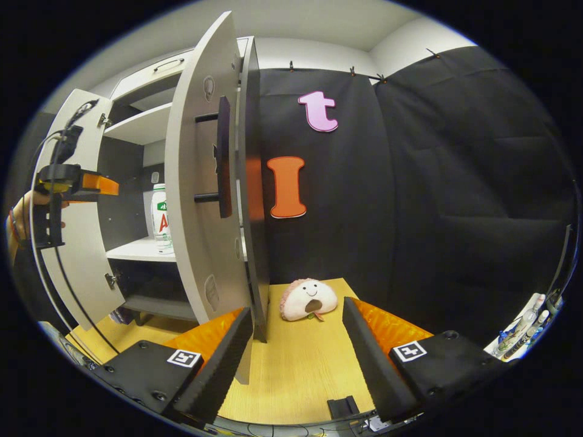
distance from camera to pixel [372, 165]? ~89.4 cm
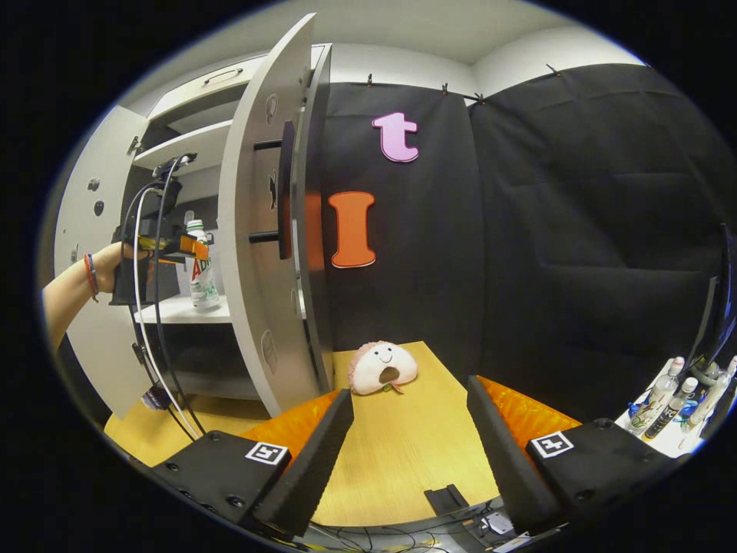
distance from camera to pixel [468, 254]? ~96.6 cm
